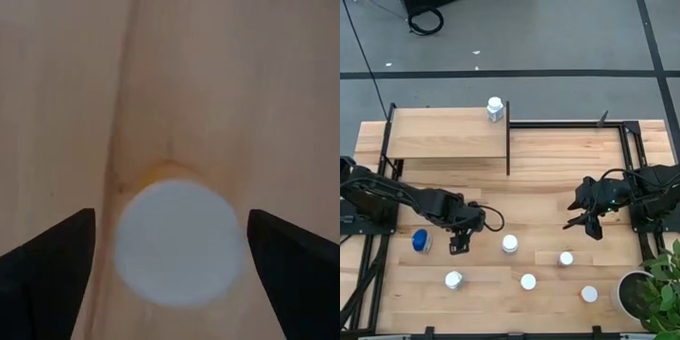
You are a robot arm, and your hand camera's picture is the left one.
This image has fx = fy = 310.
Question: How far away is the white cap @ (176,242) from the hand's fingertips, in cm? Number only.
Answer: 1.0

